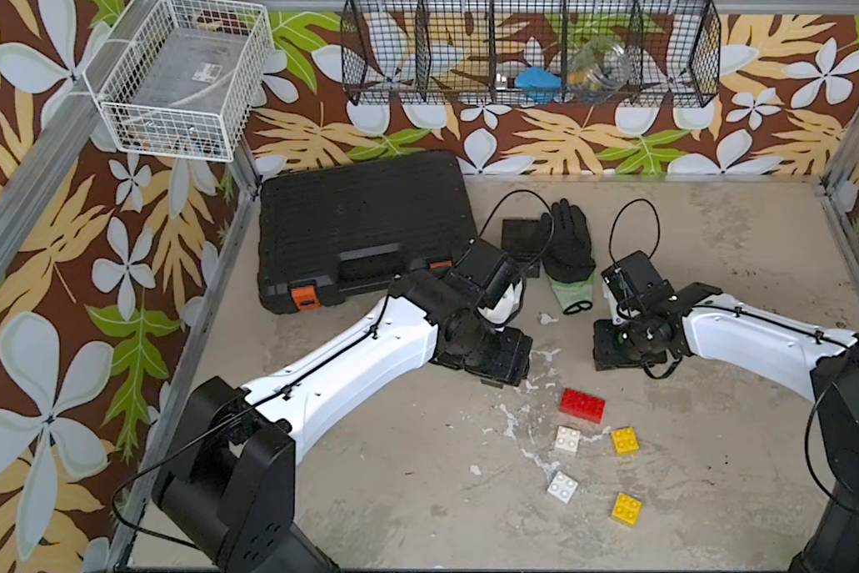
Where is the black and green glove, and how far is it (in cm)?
(564, 225), 113.2 cm
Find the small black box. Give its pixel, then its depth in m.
(517, 239), 1.061 m
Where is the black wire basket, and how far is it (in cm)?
(436, 37), 98.8 cm
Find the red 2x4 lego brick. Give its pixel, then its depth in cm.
(578, 404), 91.1 cm
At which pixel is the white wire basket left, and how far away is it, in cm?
(182, 77), 86.9 cm
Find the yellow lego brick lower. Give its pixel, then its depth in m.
(628, 510), 0.820 m
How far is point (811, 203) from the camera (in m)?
1.213
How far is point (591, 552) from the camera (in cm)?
80.7
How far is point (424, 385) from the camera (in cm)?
93.9
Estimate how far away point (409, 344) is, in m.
0.558
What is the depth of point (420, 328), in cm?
57.0
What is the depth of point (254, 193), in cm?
123.1
